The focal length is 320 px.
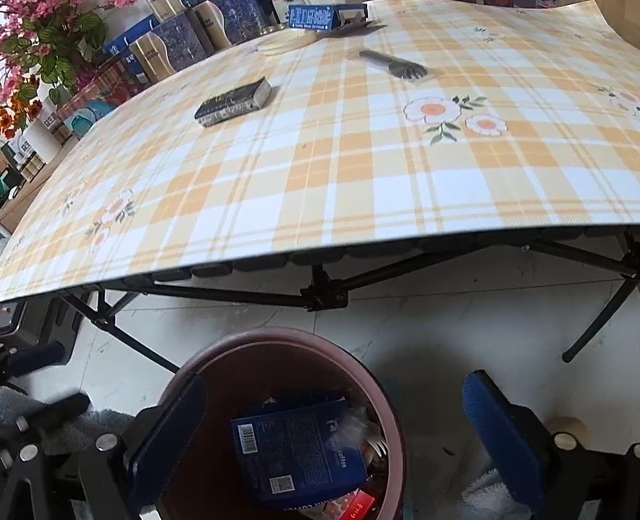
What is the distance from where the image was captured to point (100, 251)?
21.1 centimetres

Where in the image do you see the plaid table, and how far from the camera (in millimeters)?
[388,172], 162 millimeters

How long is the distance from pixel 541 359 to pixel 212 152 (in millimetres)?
634

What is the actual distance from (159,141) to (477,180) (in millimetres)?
313

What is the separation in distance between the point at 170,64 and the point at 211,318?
0.74 meters

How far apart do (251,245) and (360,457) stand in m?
0.31

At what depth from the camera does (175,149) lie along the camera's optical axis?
0.27 metres

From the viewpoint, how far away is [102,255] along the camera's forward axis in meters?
0.21

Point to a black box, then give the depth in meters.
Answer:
[233, 102], 0.252 meters

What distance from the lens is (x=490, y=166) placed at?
14.5cm

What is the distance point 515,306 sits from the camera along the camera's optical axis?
572mm

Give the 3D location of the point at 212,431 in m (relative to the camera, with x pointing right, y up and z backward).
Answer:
(-0.139, -0.213, -0.347)

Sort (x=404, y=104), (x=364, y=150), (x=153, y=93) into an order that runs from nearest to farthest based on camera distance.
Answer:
(x=364, y=150), (x=404, y=104), (x=153, y=93)

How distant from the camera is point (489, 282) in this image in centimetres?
62.2

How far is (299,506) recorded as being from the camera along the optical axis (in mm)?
306

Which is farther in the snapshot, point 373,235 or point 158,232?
point 158,232

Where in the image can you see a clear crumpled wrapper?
(348, 432)

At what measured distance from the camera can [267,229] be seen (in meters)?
0.16

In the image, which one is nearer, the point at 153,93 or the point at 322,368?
the point at 322,368

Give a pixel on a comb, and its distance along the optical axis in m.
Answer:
(395, 67), 0.243 m

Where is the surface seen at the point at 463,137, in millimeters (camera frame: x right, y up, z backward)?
(82, 73, -164)
